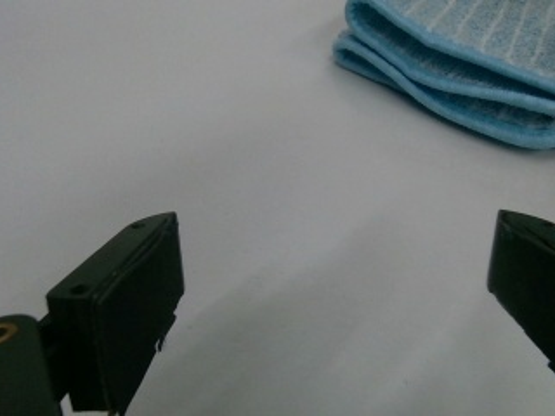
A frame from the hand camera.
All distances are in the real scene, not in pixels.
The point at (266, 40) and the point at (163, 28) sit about 2.4in from each other.
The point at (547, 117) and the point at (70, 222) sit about 8.5in from each other.
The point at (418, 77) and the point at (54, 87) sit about 7.1in from each other.
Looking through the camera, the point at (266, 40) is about 8.7in away.
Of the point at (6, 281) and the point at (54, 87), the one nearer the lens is the point at (6, 281).
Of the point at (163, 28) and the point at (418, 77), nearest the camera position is the point at (418, 77).
